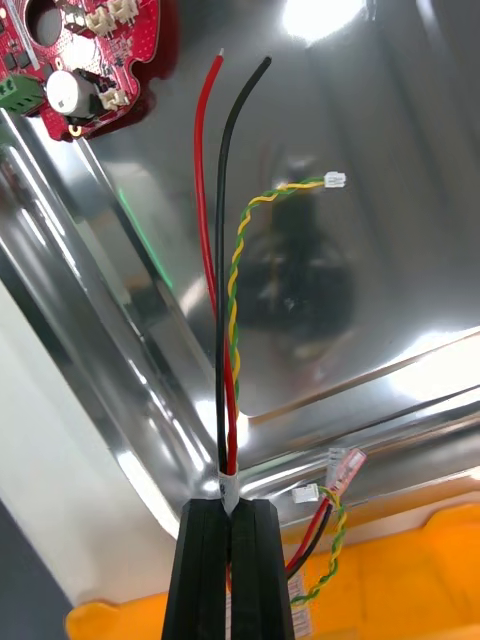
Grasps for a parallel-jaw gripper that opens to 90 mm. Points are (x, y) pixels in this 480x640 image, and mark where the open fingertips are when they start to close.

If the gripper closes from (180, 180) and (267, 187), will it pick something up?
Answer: Yes

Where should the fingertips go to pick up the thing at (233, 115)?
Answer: [[191, 158], [259, 166]]

